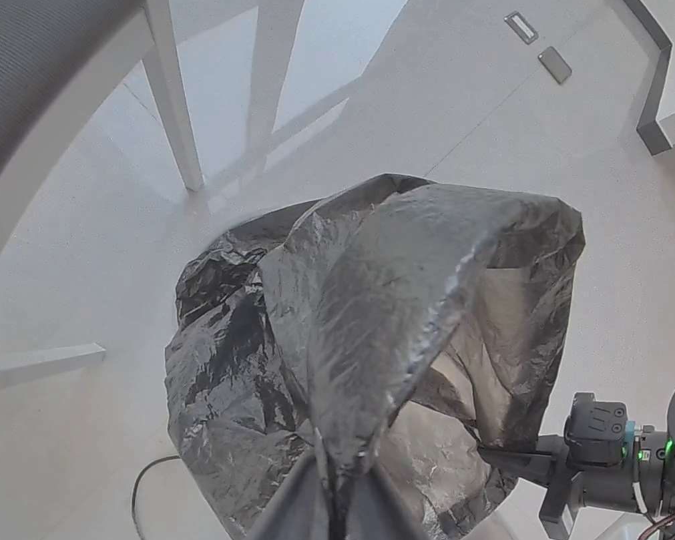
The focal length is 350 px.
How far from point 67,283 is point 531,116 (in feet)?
3.77

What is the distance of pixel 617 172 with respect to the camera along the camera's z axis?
0.94 m

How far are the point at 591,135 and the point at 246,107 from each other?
3.472ft

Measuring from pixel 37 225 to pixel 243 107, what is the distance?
0.44 meters

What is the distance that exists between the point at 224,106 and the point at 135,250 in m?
0.32

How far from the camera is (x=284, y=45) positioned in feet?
2.17

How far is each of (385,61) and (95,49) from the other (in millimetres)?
719

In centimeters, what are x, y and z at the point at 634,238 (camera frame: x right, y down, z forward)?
(97.7, -10.1, 92.2)

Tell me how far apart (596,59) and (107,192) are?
5.557 ft

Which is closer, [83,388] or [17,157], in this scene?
[17,157]

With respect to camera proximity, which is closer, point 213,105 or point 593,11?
point 213,105

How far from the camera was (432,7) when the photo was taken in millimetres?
811

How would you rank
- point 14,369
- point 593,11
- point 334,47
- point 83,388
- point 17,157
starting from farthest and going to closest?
point 593,11 → point 334,47 → point 83,388 → point 14,369 → point 17,157

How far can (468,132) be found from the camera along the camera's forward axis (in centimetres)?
76.1

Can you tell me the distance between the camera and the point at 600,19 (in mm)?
1172

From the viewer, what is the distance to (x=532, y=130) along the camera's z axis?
0.83 meters

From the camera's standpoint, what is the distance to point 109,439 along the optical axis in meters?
0.47

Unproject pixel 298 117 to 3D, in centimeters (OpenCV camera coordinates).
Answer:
(-7.5, -30.1, 64.3)

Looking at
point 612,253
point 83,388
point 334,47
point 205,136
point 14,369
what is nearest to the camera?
point 14,369

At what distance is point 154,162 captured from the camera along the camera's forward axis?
0.55m

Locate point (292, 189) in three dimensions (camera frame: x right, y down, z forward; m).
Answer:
(-0.083, -0.146, 0.618)

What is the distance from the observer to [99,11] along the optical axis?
5.61 inches

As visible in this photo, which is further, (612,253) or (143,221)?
(612,253)
